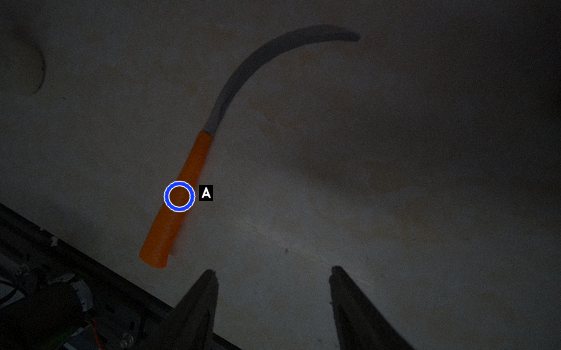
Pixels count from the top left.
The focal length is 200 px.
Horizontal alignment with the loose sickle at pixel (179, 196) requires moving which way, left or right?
Left.

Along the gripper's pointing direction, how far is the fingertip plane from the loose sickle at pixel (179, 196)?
11.2 centimetres.

